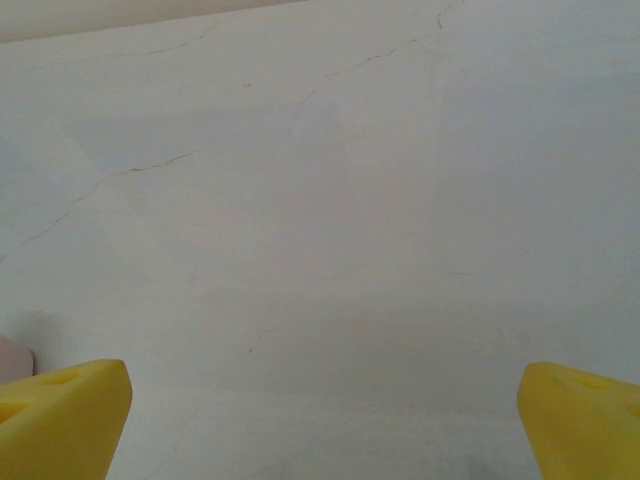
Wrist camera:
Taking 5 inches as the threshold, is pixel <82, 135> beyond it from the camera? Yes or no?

Yes

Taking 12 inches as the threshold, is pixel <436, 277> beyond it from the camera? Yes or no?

No

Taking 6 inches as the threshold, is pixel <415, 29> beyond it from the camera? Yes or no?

Yes

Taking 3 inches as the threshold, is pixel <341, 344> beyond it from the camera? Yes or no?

Yes

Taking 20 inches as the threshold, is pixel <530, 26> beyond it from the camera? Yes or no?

No

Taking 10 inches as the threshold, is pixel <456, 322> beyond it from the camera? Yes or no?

No

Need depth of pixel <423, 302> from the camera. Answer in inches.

Roughly 6.7 inches

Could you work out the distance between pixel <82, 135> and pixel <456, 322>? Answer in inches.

Roughly 11.9 inches

